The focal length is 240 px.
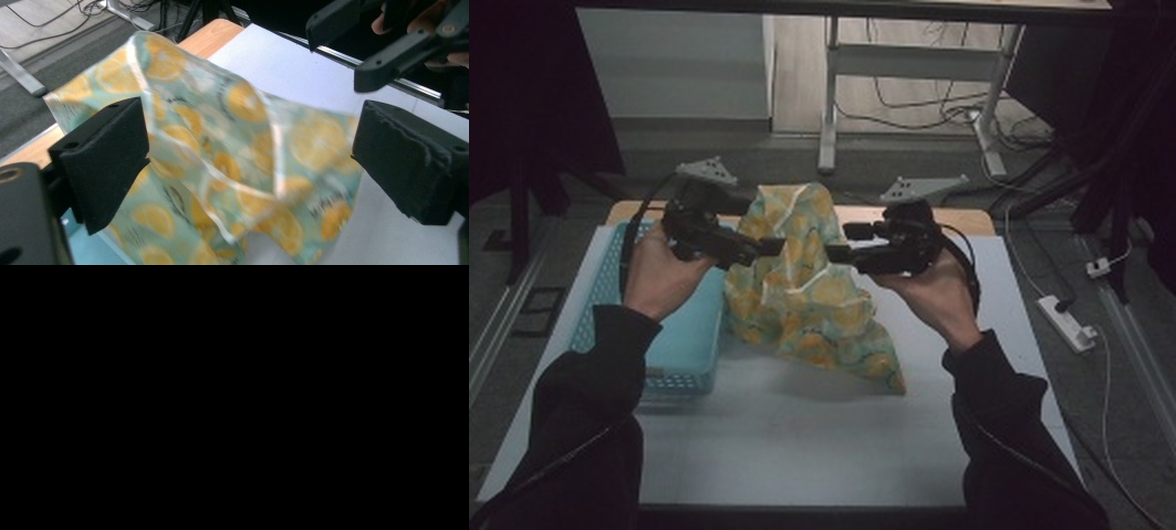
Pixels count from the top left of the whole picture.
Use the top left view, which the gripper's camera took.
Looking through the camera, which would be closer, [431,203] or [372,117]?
[431,203]

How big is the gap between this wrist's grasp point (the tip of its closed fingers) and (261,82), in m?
0.383

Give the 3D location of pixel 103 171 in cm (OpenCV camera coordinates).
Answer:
(-3.9, 1.2, 7.1)

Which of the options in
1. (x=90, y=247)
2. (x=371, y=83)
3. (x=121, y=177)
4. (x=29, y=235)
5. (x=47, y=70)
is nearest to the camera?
(x=29, y=235)

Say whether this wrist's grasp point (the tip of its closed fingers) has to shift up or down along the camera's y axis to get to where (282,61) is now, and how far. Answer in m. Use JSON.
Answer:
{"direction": "up", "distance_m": 0.150}

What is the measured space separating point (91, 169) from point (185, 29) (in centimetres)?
156.6

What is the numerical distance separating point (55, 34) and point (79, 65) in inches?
13.46

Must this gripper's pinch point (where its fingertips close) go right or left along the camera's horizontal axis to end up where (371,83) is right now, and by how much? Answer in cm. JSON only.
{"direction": "right", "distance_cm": 8.1}

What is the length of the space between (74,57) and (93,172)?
1.623 m

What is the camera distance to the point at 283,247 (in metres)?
0.289

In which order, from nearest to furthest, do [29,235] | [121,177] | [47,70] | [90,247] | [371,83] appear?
[29,235], [121,177], [371,83], [90,247], [47,70]

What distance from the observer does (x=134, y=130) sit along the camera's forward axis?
0.285 feet

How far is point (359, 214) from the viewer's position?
332mm

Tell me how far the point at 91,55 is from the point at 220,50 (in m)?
1.209

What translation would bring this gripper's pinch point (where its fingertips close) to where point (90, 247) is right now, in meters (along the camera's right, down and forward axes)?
(-0.177, 0.141, 0.176)

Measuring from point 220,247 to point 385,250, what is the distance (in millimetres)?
217

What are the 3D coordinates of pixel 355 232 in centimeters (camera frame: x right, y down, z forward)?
(16.2, 13.4, 31.9)

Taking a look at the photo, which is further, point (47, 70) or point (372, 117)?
point (47, 70)

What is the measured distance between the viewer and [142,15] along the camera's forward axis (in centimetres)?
164.5

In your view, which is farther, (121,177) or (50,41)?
(50,41)

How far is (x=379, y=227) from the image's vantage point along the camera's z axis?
0.326 metres

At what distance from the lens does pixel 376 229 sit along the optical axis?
0.325m

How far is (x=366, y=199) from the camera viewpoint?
13.64 inches

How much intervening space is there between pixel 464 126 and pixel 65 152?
59.9cm

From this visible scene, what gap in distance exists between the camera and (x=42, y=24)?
4.914 feet

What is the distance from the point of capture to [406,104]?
46.5 cm

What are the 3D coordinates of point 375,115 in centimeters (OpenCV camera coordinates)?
(4.9, -0.6, 8.3)
